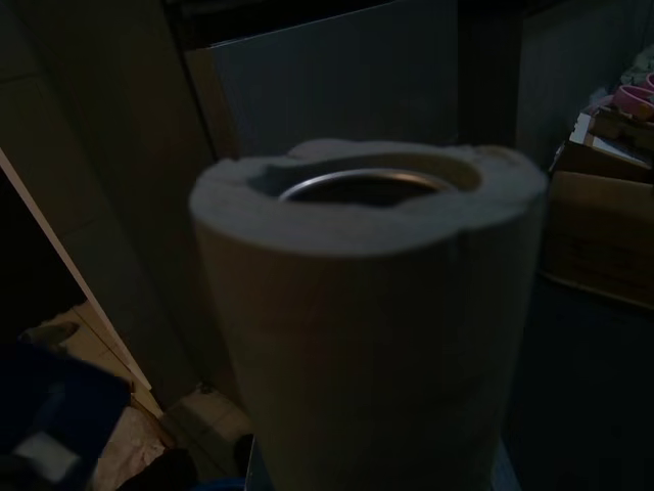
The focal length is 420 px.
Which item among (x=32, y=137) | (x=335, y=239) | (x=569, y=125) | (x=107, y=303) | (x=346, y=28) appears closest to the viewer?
(x=335, y=239)

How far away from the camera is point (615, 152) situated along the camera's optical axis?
960 mm

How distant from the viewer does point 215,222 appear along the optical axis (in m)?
0.066

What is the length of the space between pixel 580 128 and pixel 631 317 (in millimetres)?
470

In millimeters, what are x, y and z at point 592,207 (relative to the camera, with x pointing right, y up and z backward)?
(616, 76, -952)

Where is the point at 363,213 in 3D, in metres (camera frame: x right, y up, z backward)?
(0.006, 0.004, -0.067)

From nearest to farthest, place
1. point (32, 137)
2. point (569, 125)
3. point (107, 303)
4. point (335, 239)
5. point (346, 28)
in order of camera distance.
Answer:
1. point (335, 239)
2. point (346, 28)
3. point (32, 137)
4. point (107, 303)
5. point (569, 125)

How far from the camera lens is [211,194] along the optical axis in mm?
75

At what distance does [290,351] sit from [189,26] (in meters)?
0.432

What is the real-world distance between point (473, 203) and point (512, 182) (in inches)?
0.64

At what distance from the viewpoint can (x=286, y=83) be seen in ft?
1.556

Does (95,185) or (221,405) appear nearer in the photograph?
(95,185)

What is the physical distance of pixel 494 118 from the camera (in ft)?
2.895

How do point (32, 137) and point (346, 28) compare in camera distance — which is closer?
point (346, 28)

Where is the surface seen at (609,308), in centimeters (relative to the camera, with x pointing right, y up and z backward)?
(68.2, -16.4, -98.9)

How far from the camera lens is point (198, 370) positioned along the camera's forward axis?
1.040 meters

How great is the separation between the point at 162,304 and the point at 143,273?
0.289 feet

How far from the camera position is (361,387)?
68mm

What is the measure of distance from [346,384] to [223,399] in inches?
40.67

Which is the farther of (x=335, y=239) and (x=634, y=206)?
(x=634, y=206)

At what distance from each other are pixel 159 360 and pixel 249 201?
1.023 metres

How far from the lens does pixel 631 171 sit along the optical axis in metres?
0.942

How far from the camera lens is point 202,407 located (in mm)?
997
